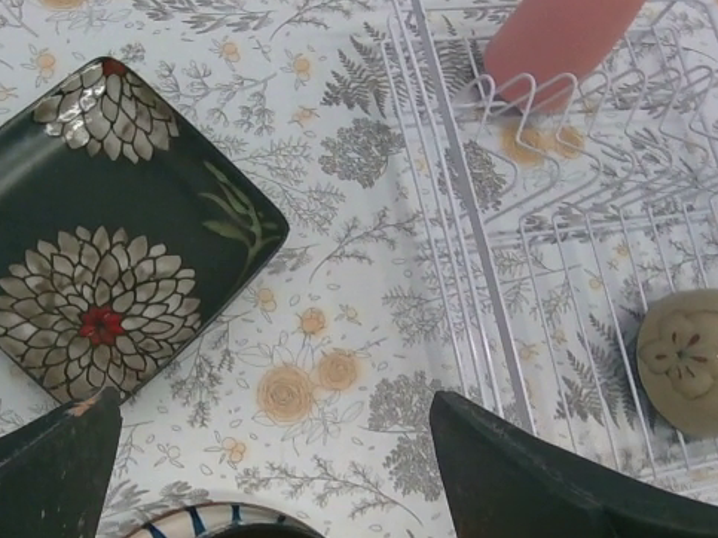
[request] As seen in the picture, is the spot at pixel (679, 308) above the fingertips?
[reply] Yes.
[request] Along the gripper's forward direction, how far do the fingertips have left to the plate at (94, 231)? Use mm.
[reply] Along the gripper's pointing direction, the plate at (94, 231) lies ahead of the fingertips by 227 millimetres.
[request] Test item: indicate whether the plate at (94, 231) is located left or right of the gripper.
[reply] To line up with the plate at (94, 231), the gripper must shift left.
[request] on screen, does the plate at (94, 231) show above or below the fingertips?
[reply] In the picture, the plate at (94, 231) is above the fingertips.
